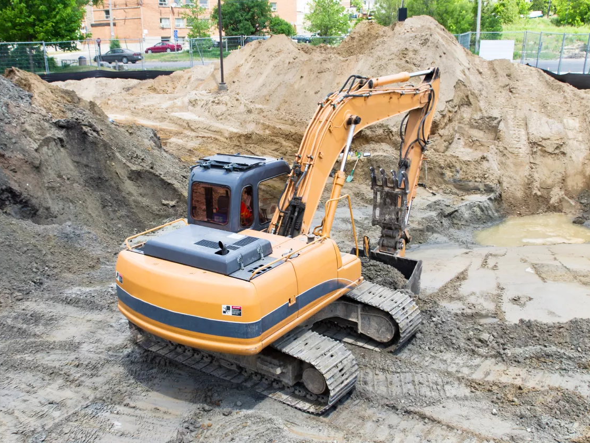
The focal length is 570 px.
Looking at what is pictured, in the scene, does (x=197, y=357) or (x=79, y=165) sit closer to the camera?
(x=197, y=357)

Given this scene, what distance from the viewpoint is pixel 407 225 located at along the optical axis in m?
12.0

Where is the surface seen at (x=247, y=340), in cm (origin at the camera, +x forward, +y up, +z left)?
(537, -111, 44)

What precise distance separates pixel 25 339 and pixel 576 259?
8.94m

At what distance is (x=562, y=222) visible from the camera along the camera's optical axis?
13.2 metres

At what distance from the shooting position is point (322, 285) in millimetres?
6217

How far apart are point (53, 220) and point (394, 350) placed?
22.0 feet

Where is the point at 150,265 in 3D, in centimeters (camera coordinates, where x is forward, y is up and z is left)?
(579, -45, 147)

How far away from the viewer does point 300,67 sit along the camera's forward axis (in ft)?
61.8

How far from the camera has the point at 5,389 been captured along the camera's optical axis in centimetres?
619

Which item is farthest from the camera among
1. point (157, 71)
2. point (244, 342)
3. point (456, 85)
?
point (157, 71)

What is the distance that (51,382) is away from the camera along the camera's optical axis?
642cm

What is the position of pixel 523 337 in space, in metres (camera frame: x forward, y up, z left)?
(7.28, -1.46, -2.87)

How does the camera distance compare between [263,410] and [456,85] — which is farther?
[456,85]

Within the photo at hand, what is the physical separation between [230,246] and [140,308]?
44.8 inches

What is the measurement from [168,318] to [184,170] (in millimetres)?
7781

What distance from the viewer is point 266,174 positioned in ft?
21.7

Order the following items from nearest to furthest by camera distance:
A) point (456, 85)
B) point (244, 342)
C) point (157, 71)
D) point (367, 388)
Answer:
1. point (244, 342)
2. point (367, 388)
3. point (456, 85)
4. point (157, 71)

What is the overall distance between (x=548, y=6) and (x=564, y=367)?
2019 inches

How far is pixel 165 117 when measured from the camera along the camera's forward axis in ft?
60.3

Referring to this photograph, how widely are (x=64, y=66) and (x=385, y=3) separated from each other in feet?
68.8

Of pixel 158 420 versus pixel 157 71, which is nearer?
pixel 158 420

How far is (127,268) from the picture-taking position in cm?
598
